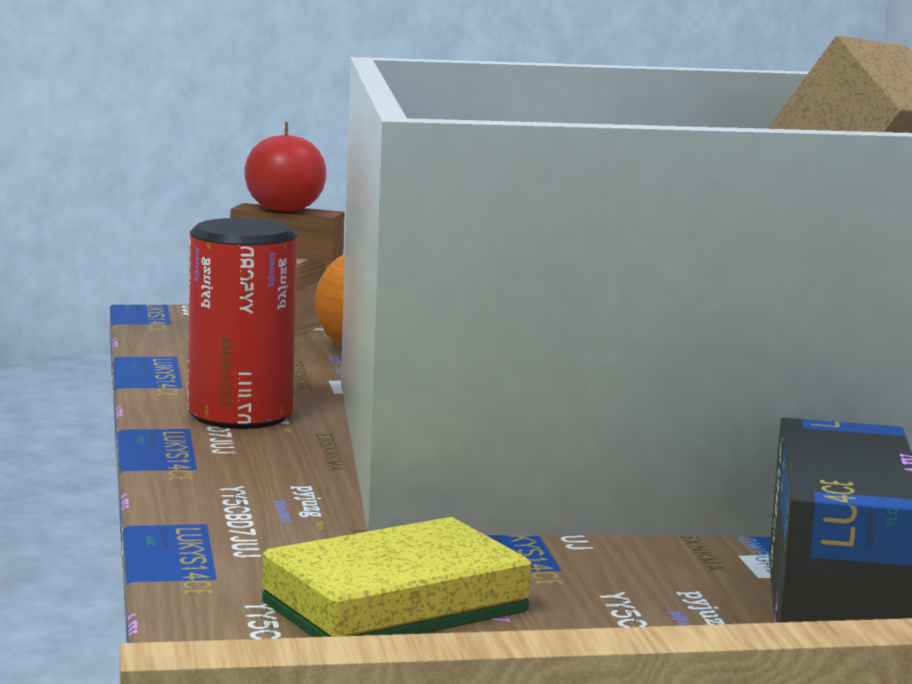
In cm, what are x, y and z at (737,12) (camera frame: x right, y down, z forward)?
(66.9, -78.1, 465.6)

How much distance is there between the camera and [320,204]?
163.35 inches

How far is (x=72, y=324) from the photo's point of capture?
3.90m

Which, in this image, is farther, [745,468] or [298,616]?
[745,468]

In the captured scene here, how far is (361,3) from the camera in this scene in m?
4.09

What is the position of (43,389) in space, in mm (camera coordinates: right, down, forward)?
(-771, 89, 3664)

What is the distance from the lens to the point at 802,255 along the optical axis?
1.03m

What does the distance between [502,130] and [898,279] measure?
22.6cm

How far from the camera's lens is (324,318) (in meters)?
1.39

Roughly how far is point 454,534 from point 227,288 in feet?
0.96

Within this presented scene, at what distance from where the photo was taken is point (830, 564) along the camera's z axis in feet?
2.92

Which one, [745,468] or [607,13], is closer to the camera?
[745,468]

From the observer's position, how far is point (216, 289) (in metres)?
1.19

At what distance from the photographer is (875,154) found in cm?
101.8

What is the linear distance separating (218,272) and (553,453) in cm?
26.6

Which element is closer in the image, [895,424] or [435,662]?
[435,662]

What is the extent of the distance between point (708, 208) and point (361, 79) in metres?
0.25
